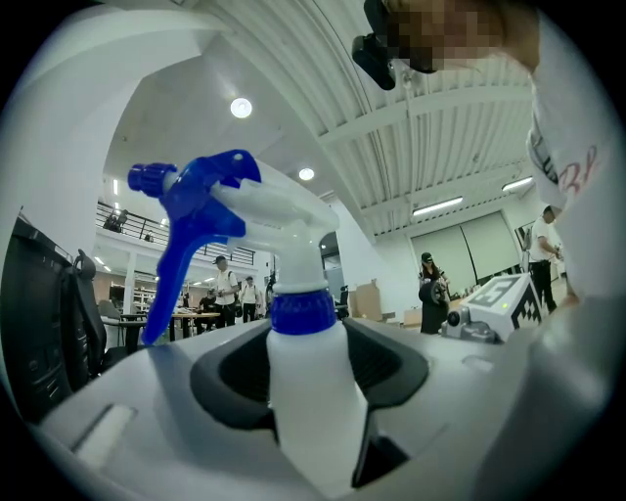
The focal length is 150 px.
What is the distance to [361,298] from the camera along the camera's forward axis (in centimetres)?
426.9

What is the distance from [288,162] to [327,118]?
3785mm

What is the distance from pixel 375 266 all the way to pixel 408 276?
1.038 metres

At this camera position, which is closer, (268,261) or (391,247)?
(391,247)

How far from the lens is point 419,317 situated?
1472mm

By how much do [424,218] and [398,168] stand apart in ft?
8.854

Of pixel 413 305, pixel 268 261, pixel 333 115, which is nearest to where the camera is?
pixel 333 115

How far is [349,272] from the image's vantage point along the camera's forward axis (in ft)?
15.514

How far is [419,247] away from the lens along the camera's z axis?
3905 mm

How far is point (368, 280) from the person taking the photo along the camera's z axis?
172.80 inches

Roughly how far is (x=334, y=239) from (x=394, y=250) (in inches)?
87.08

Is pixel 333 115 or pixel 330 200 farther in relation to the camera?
pixel 330 200

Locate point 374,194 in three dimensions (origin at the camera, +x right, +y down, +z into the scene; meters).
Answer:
(1.141, -1.021, 2.536)

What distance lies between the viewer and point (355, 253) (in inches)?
188.33

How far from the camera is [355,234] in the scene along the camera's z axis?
492.8 centimetres

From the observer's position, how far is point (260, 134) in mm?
3455

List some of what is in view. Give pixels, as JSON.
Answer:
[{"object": "spray bottle", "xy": [305, 401]}]

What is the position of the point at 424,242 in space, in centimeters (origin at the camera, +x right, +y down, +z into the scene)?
(337.7, -20.9, 386.3)
